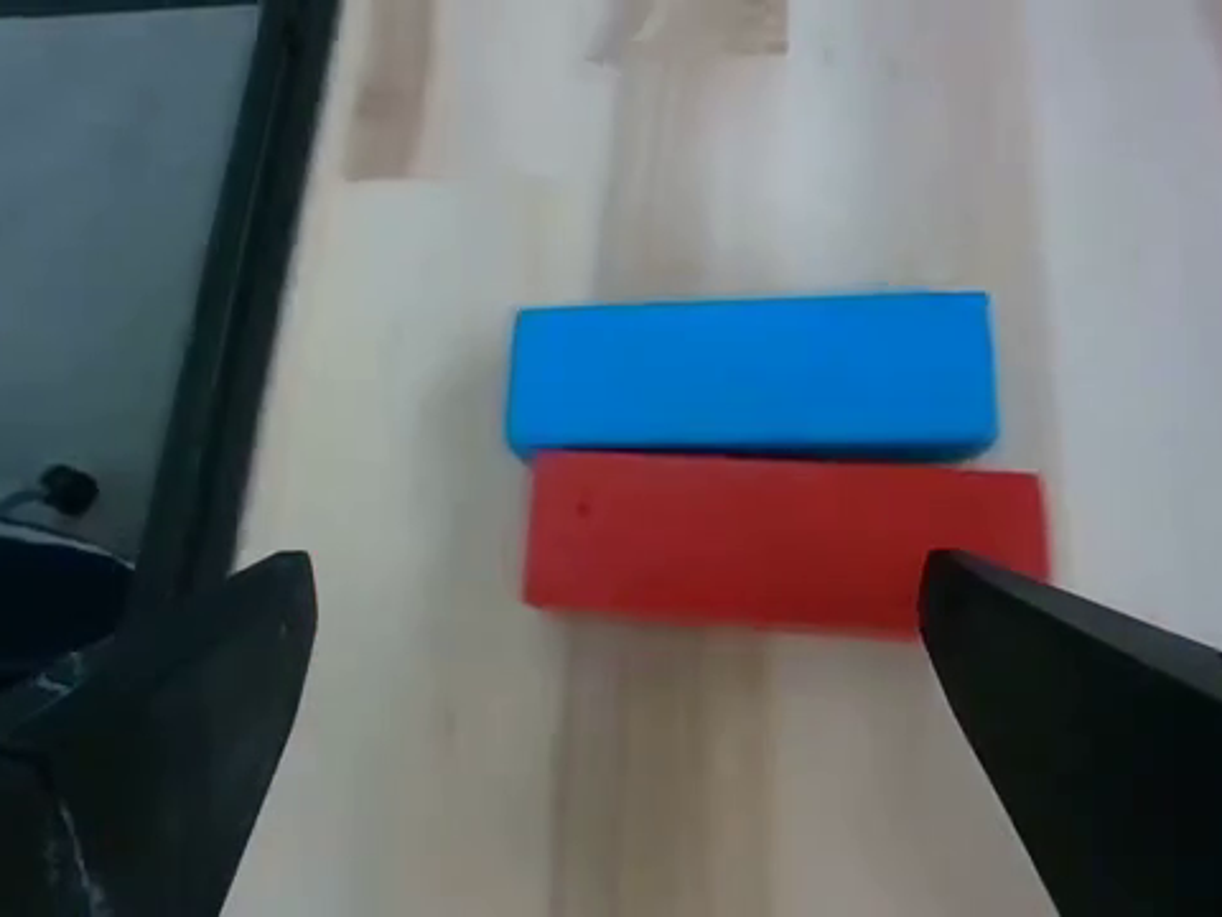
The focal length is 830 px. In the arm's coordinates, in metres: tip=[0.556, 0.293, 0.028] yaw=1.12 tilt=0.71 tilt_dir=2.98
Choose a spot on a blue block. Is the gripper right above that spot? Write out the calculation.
Blue block: at (757, 378)
Going straight down, the gripper lands at: (654, 607)
Offset right in the image ≈ 0.018 m
Offset up in the image ≈ 0.034 m
Image right, in the arm's axes = (cos(yaw), sin(yaw)) = (cos(1.12), sin(1.12)) = (0.436, 0.900)
Image up, in the arm's axes = (-sin(yaw), cos(yaw)) = (-0.900, 0.436)
Move = offset right × image right + offset up × image up = 0.018 × (0.436, 0.900) + 0.034 × (-0.900, 0.436) = (-0.023, 0.031) m
Goal = tip + move = (0.556, 0.293) + (-0.023, 0.031) = (0.533, 0.324) m
Distance to move = √((-0.023)² + 0.031²) = 0.039 m
Lined up (within 0.02 m)? 0.039 ≥ 0.02, so no
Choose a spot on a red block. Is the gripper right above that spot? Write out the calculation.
Red block: at (780, 541)
Going straight down, the gripper lands at: (654, 607)
Offset right in the image ≈ 0.019 m
Offset up in the image ≈ 0.009 m
Image right, in the arm's axes = (cos(yaw), sin(yaw)) = (cos(1.12), sin(1.12)) = (0.436, 0.900)
Image up, in the arm's axes = (-sin(yaw), cos(yaw)) = (-0.900, 0.436)
Move = offset right × image right + offset up × image up = 0.019 × (0.436, 0.900) + 0.009 × (-0.900, 0.436) = (0.000, 0.021) m
Goal = tip + move = (0.556, 0.293) + (0.000, 0.021) = (0.556, 0.314) m
Distance to move = √(0.000² + 0.021²) = 0.021 m
Lined up (within 0.02 m)? 0.021 ≥ 0.02, so no
